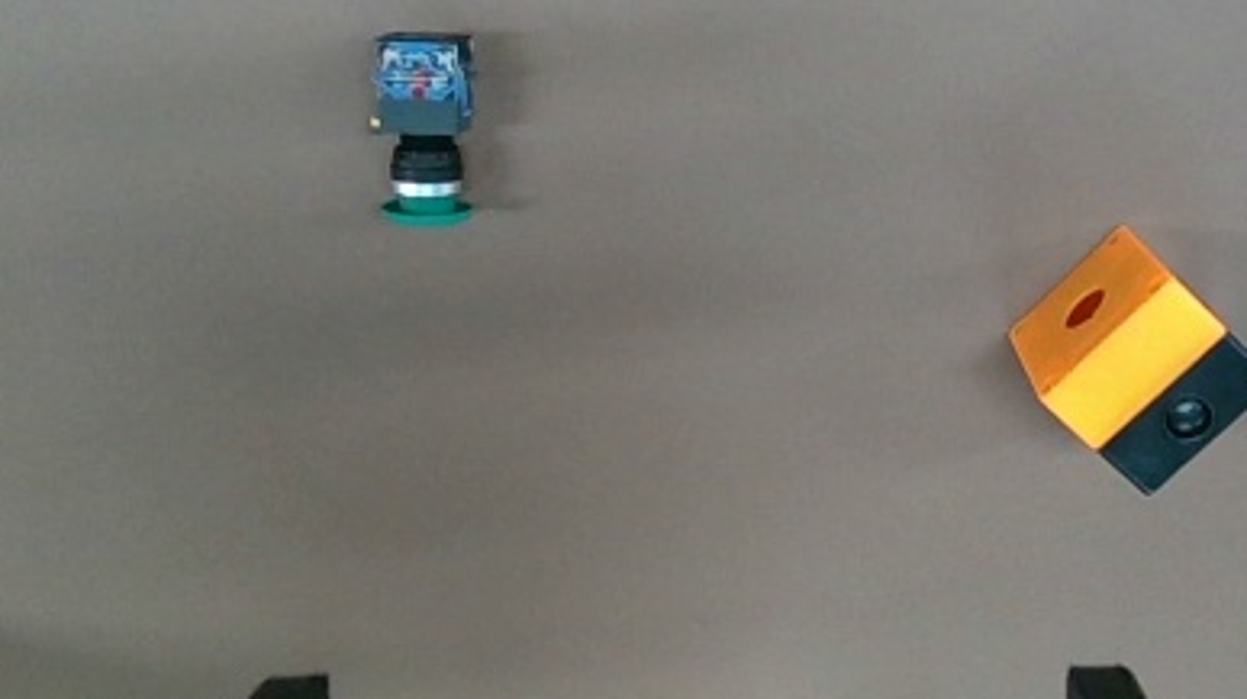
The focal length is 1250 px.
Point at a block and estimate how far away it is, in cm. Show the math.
Pixel: (1122, 352)
Edges: (1057, 284), (1209, 442)
Apparent size = sqrt((1209 - 1057)^2 + (442 - 284)^2) = 219 px
Physical size ≈ 9.3 cm
Distance from the camera = focal length * physical size / apparent size = 1250 * 9.3 / 219 = 53.1 cm
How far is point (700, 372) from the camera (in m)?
0.569
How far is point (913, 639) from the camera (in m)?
0.613
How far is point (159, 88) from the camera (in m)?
0.529
